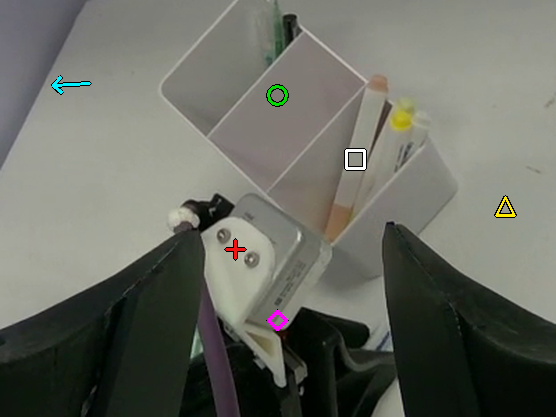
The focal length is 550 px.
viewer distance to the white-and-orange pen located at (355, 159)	33.9 cm
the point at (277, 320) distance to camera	22.1 cm
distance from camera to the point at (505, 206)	34.6 cm
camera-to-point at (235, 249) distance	21.0 cm
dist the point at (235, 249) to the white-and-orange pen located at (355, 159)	15.1 cm
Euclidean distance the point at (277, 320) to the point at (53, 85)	62.6 cm
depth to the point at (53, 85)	73.2 cm
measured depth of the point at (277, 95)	36.1 cm
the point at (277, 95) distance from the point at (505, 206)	16.5 cm
